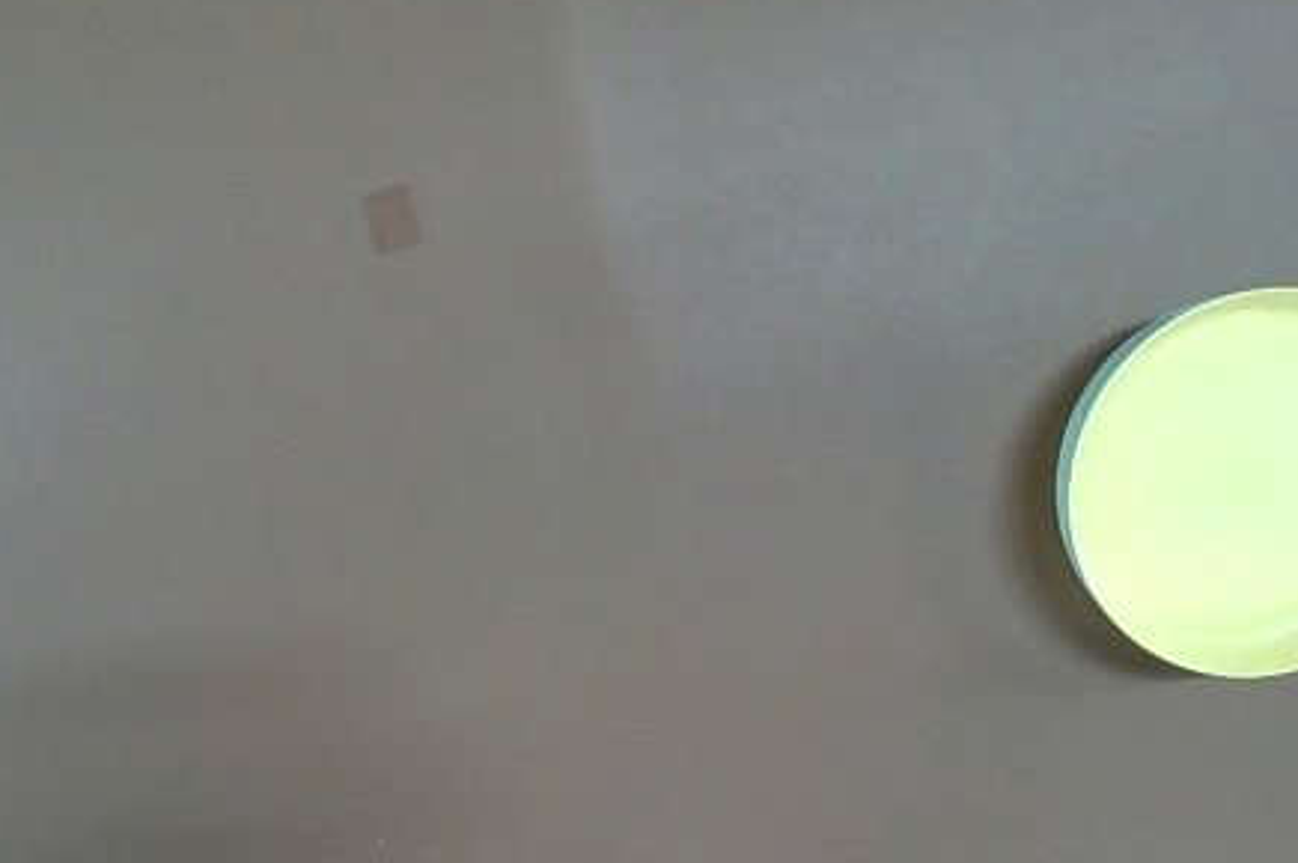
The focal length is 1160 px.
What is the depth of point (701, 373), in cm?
57.3
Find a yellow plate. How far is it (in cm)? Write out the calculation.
Location: (1251, 450)
Edge pixels: (1248, 293), (1248, 677)
Span in pixels = 677 - 293 = 384 px
Physical span ≈ 19.1 cm
Distance from the camera = focal length · physical span / span in pixels = 1160 · 19.1 / 384 = 57.7 cm
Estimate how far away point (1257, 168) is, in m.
0.56
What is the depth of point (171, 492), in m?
0.58
